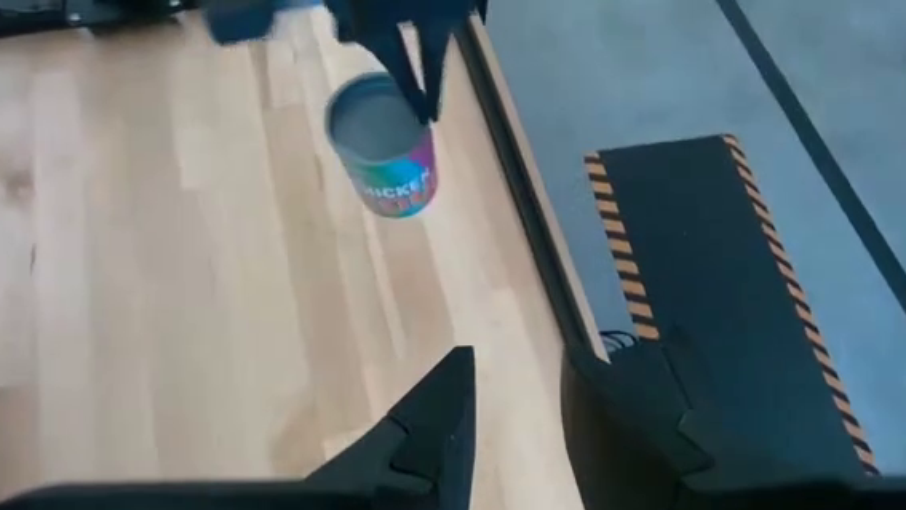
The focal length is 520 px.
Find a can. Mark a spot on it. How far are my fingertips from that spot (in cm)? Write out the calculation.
Where the fingertips would meet: pixel (518, 372), depth ≈ 10.9 cm
Can: pixel (379, 136), depth ≈ 31.9 cm
Forward = object depth - fingertip depth = 31.9 - 10.9 = 21.0 cm
Right of the fingertips ≈ -6.5 cm
Down from the fingertips ≈ -11.0 cm
Distance = √(forward² + right² + down²) = √(21.0² + (-6.5)² + (-11.0)²) = 24.6 cm
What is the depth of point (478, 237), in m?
0.54
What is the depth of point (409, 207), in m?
0.36
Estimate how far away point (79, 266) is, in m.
0.50
